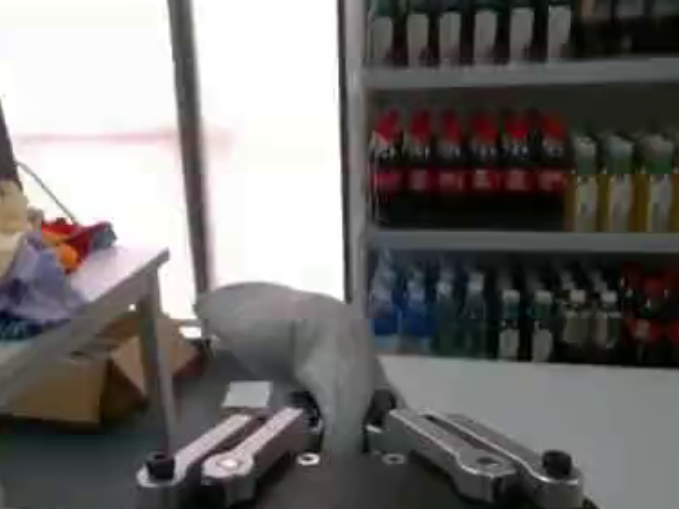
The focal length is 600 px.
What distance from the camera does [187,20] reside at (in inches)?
76.82

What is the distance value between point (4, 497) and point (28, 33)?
61.22 inches

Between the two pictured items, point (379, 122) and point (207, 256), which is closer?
point (379, 122)

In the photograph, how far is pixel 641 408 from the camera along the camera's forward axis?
0.558 m

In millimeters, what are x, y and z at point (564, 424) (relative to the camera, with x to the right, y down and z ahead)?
(196, 149, 536)

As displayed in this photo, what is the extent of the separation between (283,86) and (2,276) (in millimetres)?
1396

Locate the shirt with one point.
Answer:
(294, 339)

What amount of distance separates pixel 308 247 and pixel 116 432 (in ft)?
2.906

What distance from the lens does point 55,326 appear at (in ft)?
2.542

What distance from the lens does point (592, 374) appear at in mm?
620

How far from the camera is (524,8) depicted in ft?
4.158

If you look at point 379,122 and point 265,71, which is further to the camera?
point 265,71

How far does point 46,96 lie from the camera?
213.5cm

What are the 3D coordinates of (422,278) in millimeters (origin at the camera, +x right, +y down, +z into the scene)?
(207, 59, 1520)

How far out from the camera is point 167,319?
2.090m

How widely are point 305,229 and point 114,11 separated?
99.7cm

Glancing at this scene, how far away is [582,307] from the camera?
137.8 cm

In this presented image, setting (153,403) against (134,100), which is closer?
(153,403)
